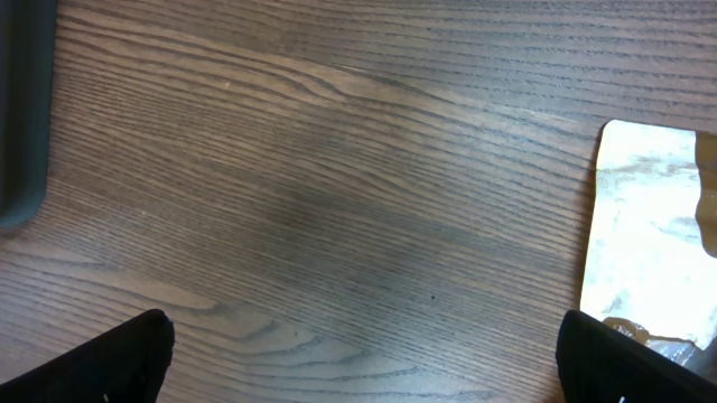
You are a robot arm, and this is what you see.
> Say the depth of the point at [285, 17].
That's 8.3 inches.
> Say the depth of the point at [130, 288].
That's 10.0 inches.
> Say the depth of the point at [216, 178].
That's 9.1 inches.
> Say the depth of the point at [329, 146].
That's 8.5 inches.
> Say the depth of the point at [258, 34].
That's 8.5 inches.
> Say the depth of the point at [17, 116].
That's 8.8 inches.
